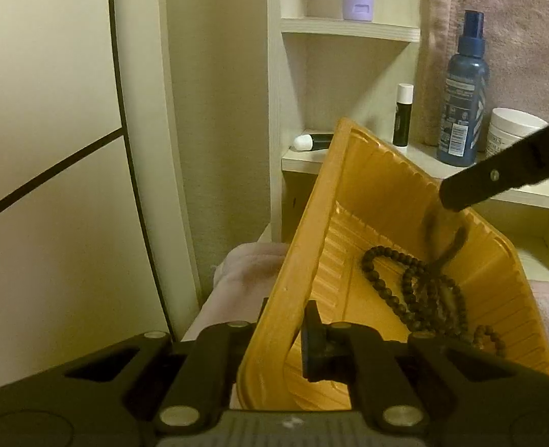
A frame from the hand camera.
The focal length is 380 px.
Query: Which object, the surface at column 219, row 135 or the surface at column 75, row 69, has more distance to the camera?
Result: the surface at column 219, row 135
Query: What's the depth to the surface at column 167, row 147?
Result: ~48.8 centimetres
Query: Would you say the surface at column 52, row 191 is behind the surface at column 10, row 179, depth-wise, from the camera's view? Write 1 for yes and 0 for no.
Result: 1
